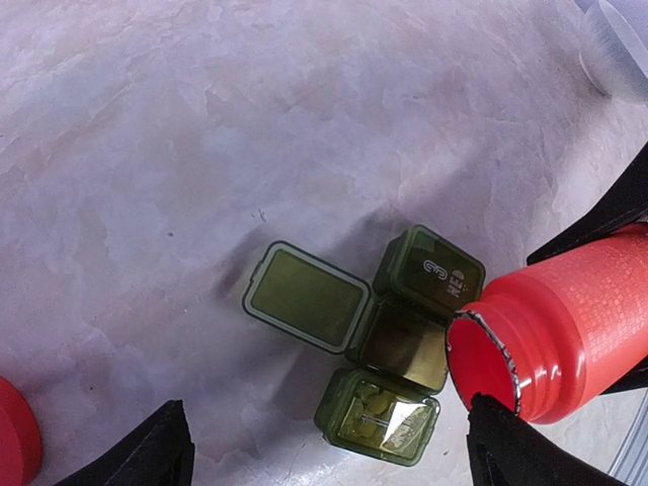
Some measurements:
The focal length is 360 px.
[INFO] viewer distance to point (127, 90) (mm): 134
[INFO] depth of point (429, 306) (mm): 128
[INFO] distance point (391, 71) to point (341, 397) (mm): 165
[INFO] distance between point (604, 386) and point (127, 90) (mm): 215
[INFO] lens-to-point (604, 386) distance (mm): 80
